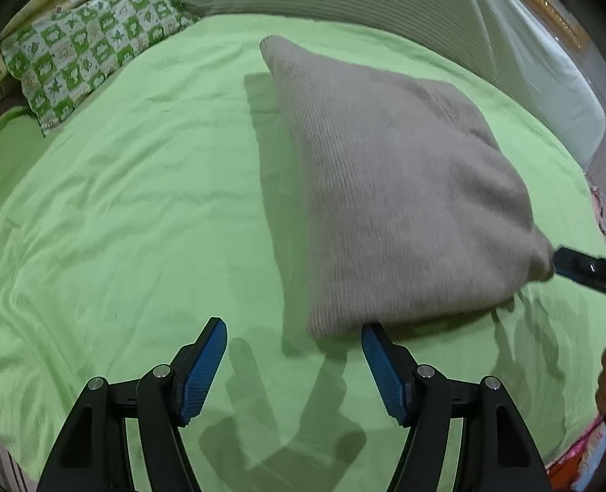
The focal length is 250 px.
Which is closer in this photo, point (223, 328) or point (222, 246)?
point (223, 328)

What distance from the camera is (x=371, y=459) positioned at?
10.0cm

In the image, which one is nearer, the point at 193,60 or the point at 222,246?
the point at 222,246

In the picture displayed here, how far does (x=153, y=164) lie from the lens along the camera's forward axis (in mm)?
170

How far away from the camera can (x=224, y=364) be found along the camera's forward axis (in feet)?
0.390

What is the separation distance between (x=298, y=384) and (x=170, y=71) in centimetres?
36.3

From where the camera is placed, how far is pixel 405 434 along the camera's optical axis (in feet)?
0.359

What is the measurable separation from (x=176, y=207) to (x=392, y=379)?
164 millimetres

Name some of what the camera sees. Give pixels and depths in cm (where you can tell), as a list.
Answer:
- green bedsheet [139, 229]: 14.5 cm
- striped white bolster [499, 49]
- green-and-white patterned pillow [83, 61]
- folded beige knit sweater [399, 189]: 12.7 cm

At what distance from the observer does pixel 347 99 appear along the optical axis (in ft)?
0.476

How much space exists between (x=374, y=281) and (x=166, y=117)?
238 mm

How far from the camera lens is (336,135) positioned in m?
0.133

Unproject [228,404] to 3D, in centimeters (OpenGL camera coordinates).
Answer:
(-3.9, -8.4, -10.9)

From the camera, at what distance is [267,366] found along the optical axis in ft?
0.400

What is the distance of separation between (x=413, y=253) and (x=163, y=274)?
0.143m

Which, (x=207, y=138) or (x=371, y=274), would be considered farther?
(x=207, y=138)

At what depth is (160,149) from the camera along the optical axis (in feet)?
0.586

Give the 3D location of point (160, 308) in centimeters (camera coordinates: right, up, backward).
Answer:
(-8.4, -3.6, -12.6)
